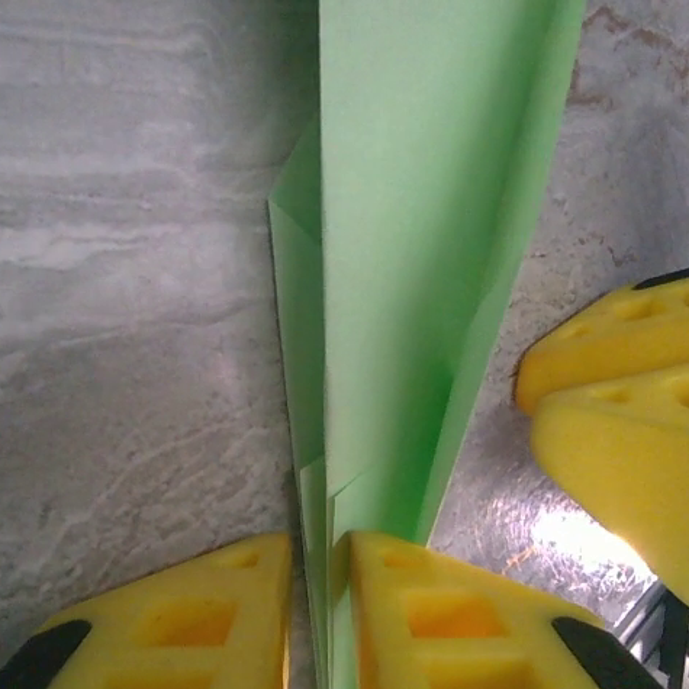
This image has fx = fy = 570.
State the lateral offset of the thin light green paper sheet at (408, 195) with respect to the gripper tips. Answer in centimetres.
1.4 centimetres to the right, more or less.
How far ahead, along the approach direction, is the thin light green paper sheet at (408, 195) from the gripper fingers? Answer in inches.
The thin light green paper sheet at (408, 195) is 1.0 inches ahead.
